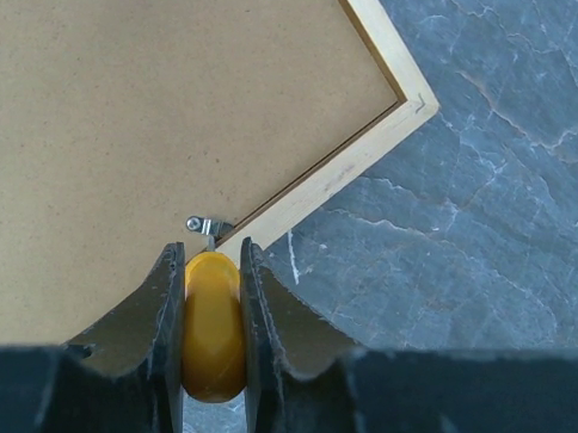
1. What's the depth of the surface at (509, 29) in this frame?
0.311 m
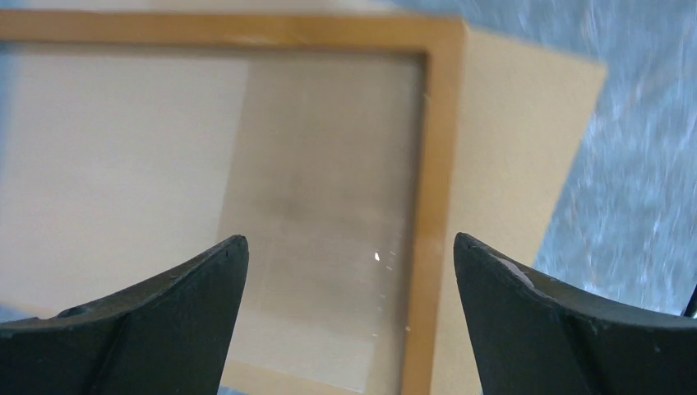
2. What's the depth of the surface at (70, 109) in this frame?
0.267 m
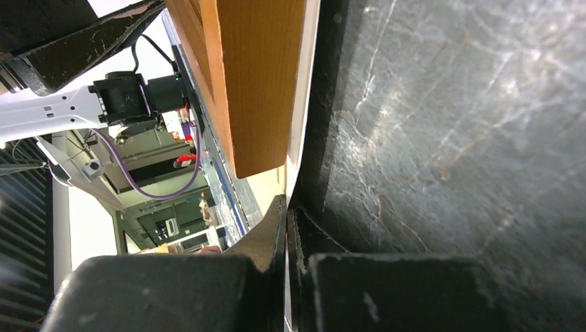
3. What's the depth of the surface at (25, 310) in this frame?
2.752 m
